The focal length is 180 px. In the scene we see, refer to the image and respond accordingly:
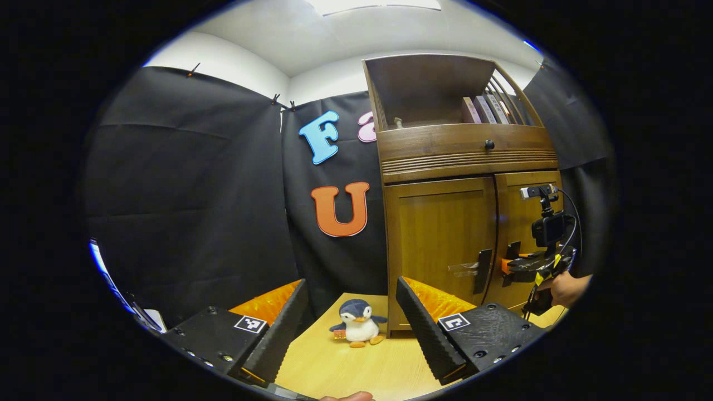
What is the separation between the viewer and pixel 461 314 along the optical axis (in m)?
0.064

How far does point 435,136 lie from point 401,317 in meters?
0.531

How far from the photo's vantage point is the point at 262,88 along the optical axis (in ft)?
3.670

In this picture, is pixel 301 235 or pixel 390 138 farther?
pixel 301 235

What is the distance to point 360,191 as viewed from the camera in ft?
2.753

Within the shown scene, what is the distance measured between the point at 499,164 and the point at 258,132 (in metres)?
0.993

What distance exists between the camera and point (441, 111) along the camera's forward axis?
2.377ft

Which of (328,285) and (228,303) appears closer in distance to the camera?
(228,303)

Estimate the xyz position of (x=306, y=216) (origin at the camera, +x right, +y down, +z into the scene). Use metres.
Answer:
(-0.251, 0.088, 0.882)

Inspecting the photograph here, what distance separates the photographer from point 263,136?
2.590ft

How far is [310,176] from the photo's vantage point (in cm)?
89.8

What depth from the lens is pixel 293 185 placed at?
89.3cm

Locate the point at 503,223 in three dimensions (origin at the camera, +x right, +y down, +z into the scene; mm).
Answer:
(346, 58, 309)

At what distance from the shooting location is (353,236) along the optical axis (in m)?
0.846

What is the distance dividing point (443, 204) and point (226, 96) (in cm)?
103.4

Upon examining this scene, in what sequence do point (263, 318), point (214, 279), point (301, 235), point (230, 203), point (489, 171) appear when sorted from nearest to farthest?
point (263, 318), point (489, 171), point (214, 279), point (230, 203), point (301, 235)

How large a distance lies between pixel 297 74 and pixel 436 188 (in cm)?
212.3

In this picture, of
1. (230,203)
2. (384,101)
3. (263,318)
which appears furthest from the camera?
(384,101)

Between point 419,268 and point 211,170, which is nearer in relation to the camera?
point 419,268

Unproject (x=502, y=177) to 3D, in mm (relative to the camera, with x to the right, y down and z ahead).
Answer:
(339, -64, 307)

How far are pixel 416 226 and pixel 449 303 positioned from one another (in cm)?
29.0

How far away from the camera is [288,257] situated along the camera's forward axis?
0.787m

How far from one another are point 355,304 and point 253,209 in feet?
1.939
